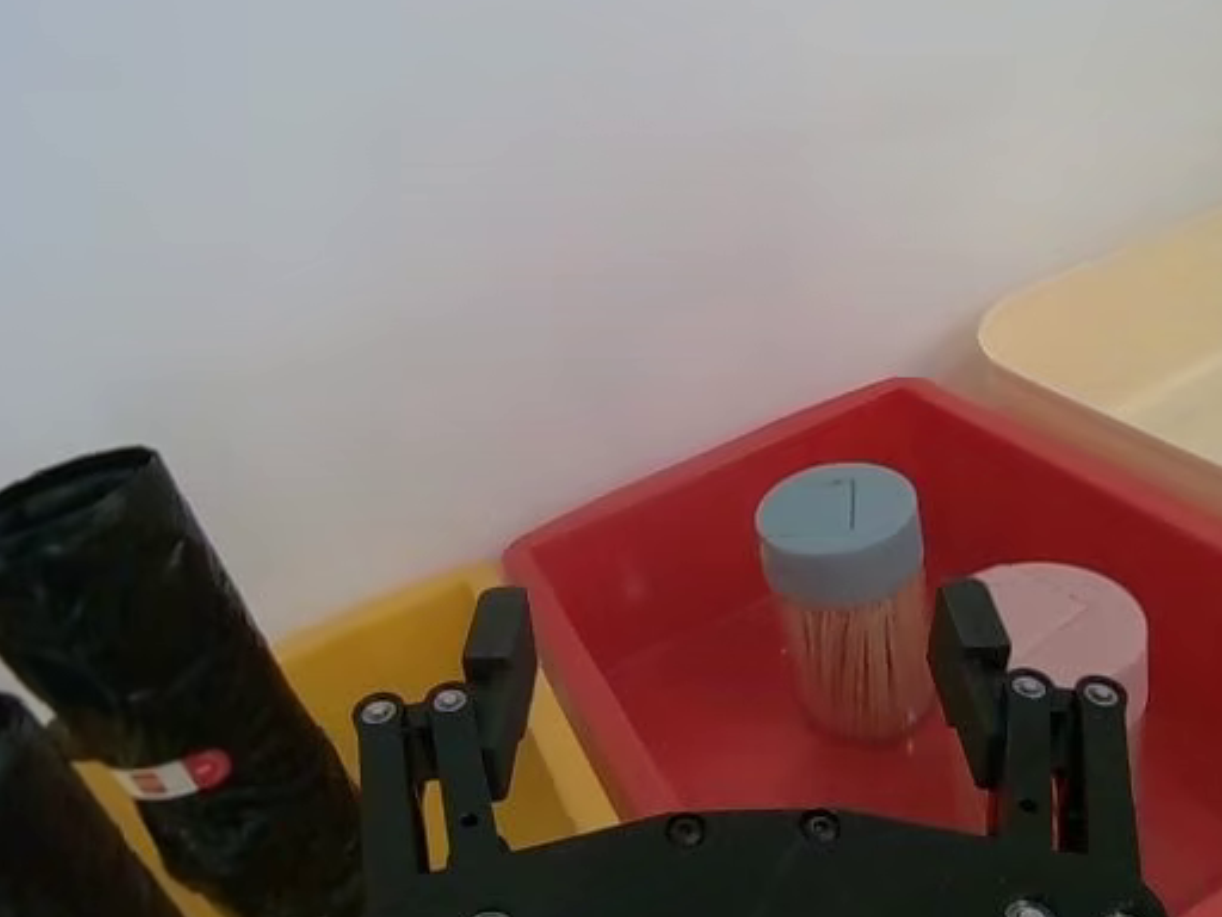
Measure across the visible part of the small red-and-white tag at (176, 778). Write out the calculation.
Physical size ≈ 2.5 cm
Edges: (126, 790), (228, 766)
Size in pixels = sqrt((228 - 126)^2 + (790 - 766)^2) = 105 px
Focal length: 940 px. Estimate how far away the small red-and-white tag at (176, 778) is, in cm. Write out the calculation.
Distance = focal length * physical size / size in pixels = 940 * 2.5 / 105 = 22.4 cm
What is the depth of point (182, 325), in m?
0.276
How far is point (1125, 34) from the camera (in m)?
0.411
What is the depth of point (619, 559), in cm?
35.4
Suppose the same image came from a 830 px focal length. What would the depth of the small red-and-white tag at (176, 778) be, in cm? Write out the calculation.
Distance = focal length * physical size / size in pixels = 830 * 2.5 / 105 = 19.8 cm
